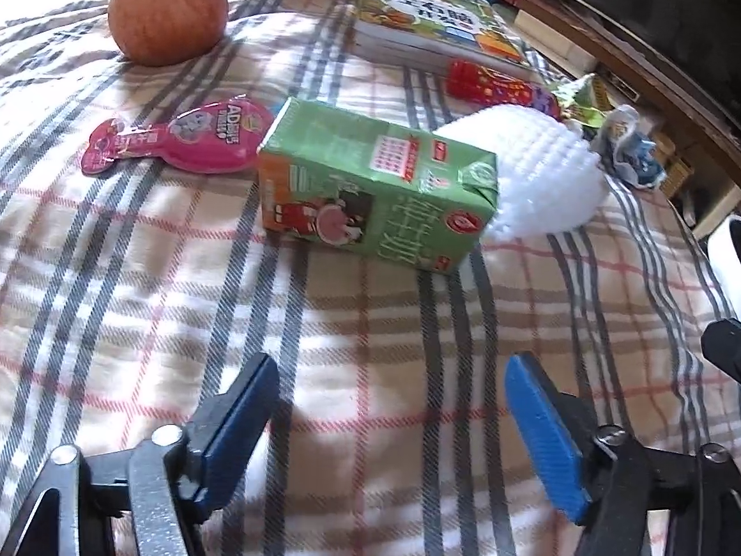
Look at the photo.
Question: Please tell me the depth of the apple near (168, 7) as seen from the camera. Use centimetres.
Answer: 19.2

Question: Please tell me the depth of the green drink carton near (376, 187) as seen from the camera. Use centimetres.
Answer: 13.1

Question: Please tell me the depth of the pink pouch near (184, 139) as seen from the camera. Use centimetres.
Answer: 16.1

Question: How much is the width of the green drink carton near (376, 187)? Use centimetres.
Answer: 5.3

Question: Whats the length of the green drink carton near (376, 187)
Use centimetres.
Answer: 8.4

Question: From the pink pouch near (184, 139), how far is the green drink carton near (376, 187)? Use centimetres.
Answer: 10.2

